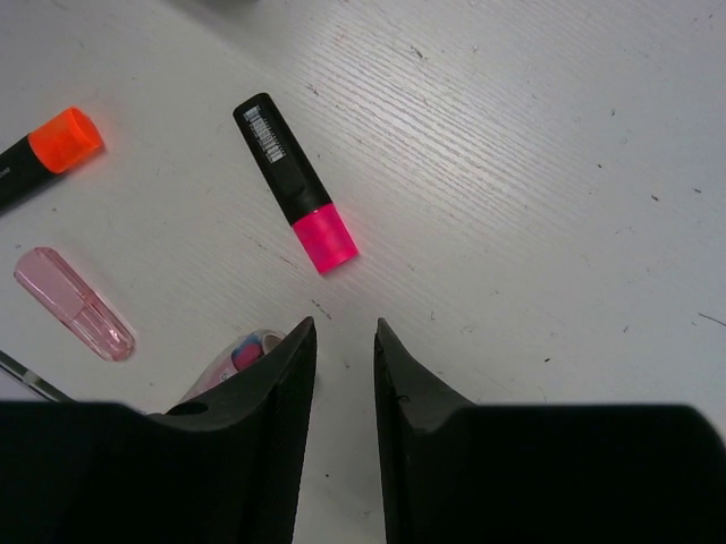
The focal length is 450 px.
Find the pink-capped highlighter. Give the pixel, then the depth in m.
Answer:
(296, 180), 0.245 m

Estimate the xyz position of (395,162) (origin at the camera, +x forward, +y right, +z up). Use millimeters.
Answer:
(252, 18, 66)

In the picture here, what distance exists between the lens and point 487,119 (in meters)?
0.244

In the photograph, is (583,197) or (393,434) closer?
(393,434)

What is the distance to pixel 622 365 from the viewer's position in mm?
250

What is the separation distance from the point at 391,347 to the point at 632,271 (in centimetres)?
19.2

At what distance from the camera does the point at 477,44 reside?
240 mm

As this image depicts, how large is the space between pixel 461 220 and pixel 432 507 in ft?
0.699

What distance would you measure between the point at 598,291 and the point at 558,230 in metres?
0.041

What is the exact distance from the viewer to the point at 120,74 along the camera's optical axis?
0.858ft

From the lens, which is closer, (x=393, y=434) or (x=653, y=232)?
(x=393, y=434)

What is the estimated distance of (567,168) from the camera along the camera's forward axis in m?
0.242

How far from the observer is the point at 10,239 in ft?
0.918

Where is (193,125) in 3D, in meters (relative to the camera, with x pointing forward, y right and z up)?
(0.261, -0.100, 0.091)

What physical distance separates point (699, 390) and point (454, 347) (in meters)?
0.139

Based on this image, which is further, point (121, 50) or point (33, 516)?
point (121, 50)

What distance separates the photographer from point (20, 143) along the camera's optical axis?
25.8 centimetres

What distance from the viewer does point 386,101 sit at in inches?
9.78
